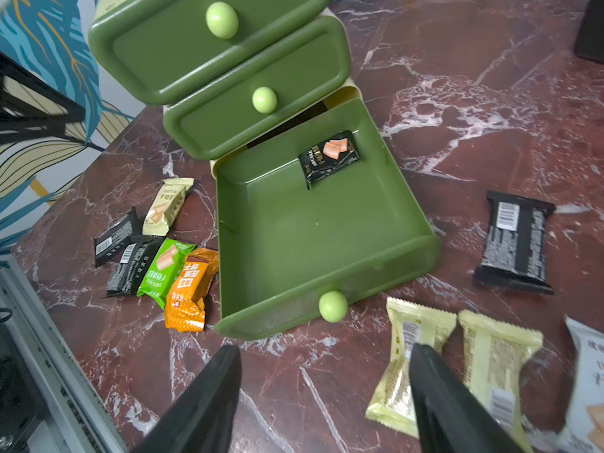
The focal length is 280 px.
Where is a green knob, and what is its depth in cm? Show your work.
Location: (222, 17)
Edge pixels: (206, 20), (238, 20)
Apparent size = 238 - 206 = 32 px
Real size ≈ 2.4 cm
Depth = focal length · real size / apparent size = 280 · 2.4 / 32 = 21.0 cm
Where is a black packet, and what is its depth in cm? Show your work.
Location: (513, 260)
Edge pixels: (513, 288), (528, 198)
Apparent size = √((528 - 513)² + (288 - 198)²) = 91 px
Real size ≈ 8.0 cm
Depth = focal length · real size / apparent size = 280 · 8.0 / 91 = 24.6 cm
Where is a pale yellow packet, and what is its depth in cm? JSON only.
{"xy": [421, 324], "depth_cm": 22.7}
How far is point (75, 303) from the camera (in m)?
0.392
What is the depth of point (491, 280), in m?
0.236
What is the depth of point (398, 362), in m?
0.219
